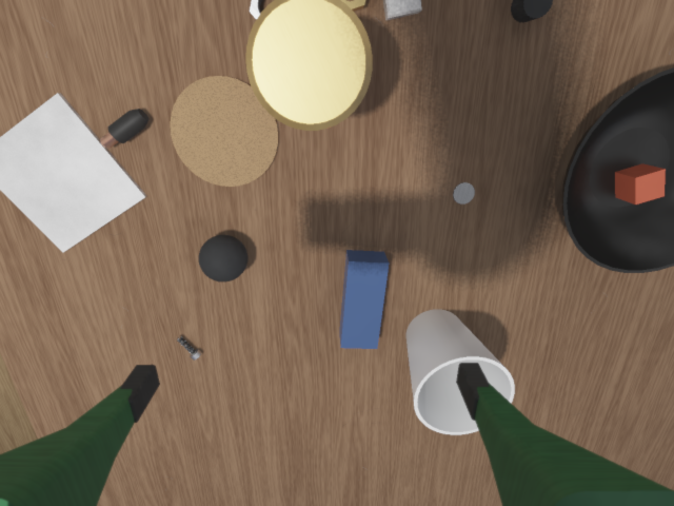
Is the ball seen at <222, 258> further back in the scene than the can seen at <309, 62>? yes
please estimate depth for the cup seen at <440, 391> Roughly 38.1 cm from the viewpoint.
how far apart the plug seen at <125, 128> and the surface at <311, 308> Just about 22.9 cm.
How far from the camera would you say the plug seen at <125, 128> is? That's 30.3 cm.
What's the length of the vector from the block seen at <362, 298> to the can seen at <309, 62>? approx 22.1 cm
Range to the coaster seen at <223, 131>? It's 31.8 cm away.
